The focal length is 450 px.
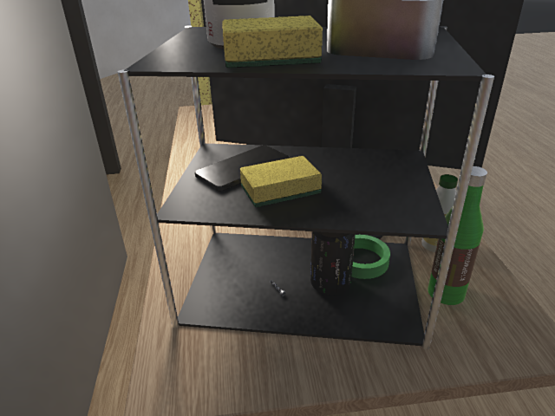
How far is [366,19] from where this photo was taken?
499mm

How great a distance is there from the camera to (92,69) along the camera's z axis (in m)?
2.198

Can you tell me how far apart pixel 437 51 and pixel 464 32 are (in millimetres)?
229

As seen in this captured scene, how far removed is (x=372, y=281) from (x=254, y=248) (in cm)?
23.1

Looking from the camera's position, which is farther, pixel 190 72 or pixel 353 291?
pixel 353 291

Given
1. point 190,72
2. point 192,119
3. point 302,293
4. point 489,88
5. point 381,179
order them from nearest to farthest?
point 489,88, point 190,72, point 381,179, point 302,293, point 192,119

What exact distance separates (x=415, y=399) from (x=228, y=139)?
23.93 inches

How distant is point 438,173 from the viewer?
7.966 ft

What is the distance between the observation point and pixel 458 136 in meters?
0.801

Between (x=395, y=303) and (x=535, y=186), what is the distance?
1943 millimetres

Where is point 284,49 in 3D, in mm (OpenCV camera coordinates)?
(8, -172, 488)

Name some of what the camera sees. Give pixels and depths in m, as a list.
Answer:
- jar [331,262]: 0.703 m
- sponge [271,42]: 0.482 m
- bottle [462,243]: 0.664 m
- phone [230,166]: 0.704 m

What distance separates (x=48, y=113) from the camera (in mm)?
1180

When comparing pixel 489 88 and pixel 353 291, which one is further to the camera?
pixel 353 291

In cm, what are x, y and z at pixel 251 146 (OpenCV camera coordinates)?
(-4.7, -10.9, 78.7)

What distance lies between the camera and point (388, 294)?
2.453 ft

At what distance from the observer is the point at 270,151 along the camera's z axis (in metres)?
0.749

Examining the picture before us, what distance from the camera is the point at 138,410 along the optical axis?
0.585m
